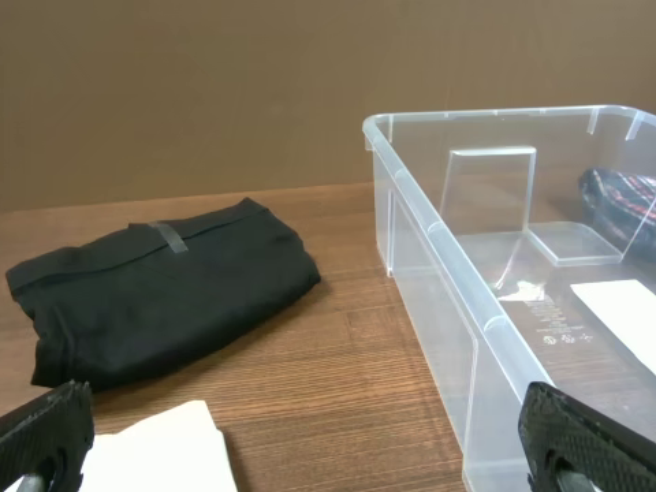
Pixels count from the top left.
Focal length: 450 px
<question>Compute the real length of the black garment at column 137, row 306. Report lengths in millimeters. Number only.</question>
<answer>222</answer>
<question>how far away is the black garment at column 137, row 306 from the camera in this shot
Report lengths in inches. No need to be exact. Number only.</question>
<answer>13</answer>
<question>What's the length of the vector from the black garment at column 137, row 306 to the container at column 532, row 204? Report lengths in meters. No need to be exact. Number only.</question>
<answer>0.42</answer>
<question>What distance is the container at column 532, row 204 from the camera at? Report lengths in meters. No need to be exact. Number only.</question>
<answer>0.49</answer>
